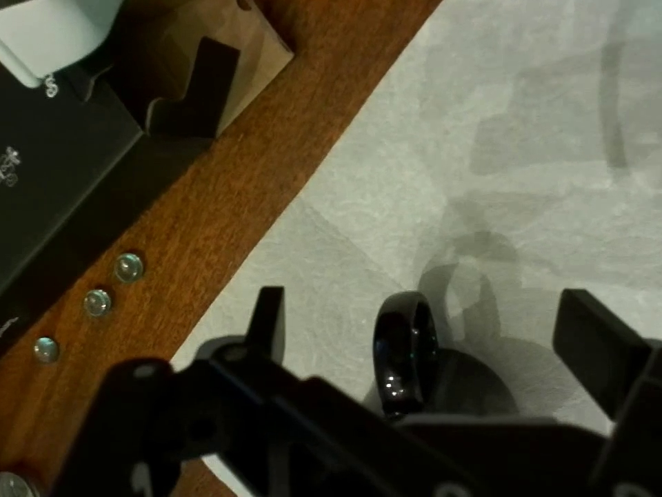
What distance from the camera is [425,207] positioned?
0.26 meters

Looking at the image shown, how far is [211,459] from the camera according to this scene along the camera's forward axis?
0.32 meters

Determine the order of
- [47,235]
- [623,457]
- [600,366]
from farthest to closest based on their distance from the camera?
[47,235], [600,366], [623,457]

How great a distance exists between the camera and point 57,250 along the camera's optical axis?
271 mm

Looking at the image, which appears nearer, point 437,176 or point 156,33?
point 437,176

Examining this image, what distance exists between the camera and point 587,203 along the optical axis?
235mm

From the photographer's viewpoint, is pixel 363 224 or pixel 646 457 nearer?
pixel 646 457

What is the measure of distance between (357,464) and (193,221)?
0.24 meters

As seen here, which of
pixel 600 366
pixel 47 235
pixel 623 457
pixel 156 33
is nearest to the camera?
pixel 623 457

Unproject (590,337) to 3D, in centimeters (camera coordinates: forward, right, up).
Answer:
(14.1, 7.2, -2.5)

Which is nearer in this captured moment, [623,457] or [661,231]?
[623,457]

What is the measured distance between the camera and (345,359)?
0.28 metres

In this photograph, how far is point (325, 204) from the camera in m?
0.27

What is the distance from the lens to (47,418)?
1.177 ft

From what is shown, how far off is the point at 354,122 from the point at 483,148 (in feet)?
0.22

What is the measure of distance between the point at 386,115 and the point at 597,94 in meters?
0.10

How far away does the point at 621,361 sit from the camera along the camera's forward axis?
0.13 m

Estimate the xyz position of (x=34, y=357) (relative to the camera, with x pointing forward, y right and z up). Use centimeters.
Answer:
(35.3, -20.8, -7.6)

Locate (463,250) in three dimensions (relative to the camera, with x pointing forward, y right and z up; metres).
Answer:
(0.255, 0.066, -0.001)

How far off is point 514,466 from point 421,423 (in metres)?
0.02

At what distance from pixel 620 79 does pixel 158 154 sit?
8.55 inches

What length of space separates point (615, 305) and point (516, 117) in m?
0.10

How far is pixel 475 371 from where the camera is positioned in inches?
10.01
